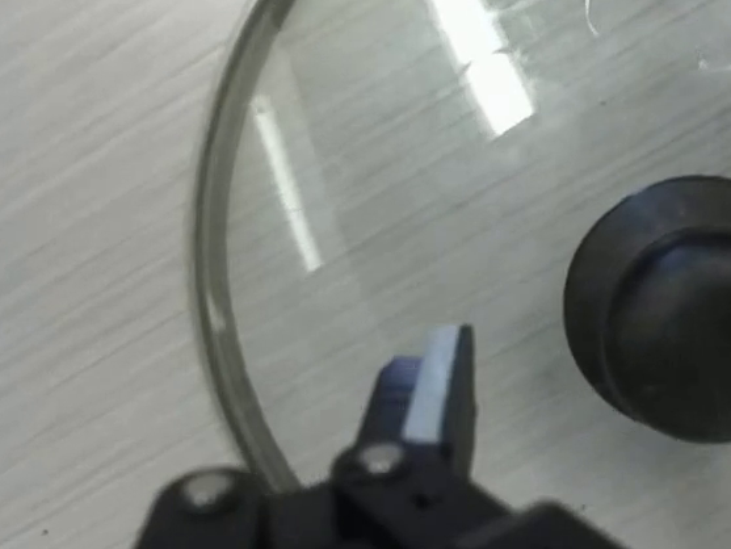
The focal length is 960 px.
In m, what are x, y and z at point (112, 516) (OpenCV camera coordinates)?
(-0.071, 0.070, 0.298)

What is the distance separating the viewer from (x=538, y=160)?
0.799 ft

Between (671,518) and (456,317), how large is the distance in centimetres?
8.3

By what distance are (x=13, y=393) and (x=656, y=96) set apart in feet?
0.64

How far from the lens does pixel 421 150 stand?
250 millimetres

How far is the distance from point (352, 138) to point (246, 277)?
0.05 m

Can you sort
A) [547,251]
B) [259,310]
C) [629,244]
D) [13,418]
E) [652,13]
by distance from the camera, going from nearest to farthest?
[629,244]
[652,13]
[547,251]
[259,310]
[13,418]

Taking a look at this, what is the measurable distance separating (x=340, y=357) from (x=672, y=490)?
0.10 metres

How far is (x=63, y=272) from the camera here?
0.28 meters

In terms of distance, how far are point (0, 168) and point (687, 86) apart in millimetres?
181

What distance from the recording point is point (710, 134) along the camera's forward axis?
23.1cm

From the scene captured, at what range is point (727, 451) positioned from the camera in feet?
0.82

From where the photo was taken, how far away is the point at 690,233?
0.19m

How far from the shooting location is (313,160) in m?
0.26

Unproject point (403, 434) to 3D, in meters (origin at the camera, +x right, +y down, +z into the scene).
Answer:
(0.005, 0.021, 0.127)

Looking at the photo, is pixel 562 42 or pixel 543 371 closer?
pixel 562 42

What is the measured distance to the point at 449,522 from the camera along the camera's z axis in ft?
0.35

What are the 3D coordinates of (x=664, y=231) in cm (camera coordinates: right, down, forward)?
(6.2, -0.9, 19.3)

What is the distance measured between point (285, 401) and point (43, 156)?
0.296 ft

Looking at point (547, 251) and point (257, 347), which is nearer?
point (547, 251)

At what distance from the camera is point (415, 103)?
247mm

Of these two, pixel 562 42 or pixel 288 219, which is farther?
pixel 288 219

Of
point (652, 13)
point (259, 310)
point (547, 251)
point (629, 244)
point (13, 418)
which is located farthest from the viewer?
point (13, 418)
